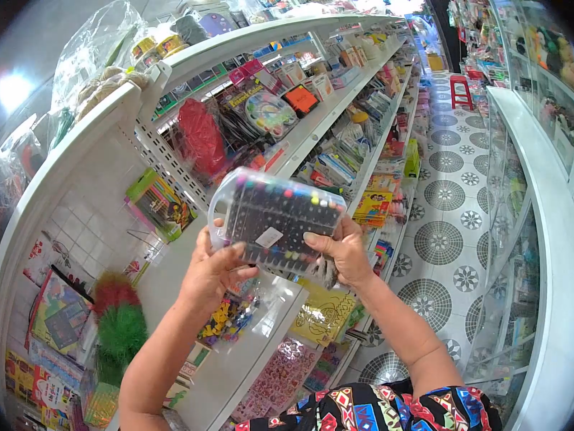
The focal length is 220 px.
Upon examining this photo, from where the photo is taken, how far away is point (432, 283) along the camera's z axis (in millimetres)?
1171

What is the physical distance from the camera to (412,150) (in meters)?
1.635

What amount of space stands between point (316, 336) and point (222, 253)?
76.1 cm

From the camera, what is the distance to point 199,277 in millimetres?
242

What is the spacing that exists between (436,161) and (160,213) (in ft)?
8.014

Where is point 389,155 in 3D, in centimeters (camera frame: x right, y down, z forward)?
(75.2, -45.1, 146.5)

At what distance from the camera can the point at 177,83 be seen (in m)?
0.537

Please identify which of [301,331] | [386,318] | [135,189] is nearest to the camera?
[386,318]

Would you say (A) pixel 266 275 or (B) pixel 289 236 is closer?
(B) pixel 289 236

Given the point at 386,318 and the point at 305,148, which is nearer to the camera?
the point at 386,318

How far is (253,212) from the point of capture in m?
0.271

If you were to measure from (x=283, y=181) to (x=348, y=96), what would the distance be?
0.718 m

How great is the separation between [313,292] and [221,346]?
1.675 ft

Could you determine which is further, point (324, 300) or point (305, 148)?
point (324, 300)

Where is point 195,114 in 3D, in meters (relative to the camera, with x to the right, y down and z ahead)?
(-0.261, -0.295, 0.547)

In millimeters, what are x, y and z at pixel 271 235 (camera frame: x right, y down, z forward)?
(-20, 26, 292)

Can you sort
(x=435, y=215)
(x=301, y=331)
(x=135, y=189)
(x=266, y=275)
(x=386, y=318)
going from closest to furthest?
1. (x=386, y=318)
2. (x=135, y=189)
3. (x=266, y=275)
4. (x=301, y=331)
5. (x=435, y=215)

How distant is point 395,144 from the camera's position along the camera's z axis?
1493 mm

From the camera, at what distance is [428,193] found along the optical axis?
5.534ft

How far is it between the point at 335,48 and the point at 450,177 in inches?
61.69

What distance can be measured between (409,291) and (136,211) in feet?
4.934

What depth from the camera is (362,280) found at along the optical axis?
0.285 metres

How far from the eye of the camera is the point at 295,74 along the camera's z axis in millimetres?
835
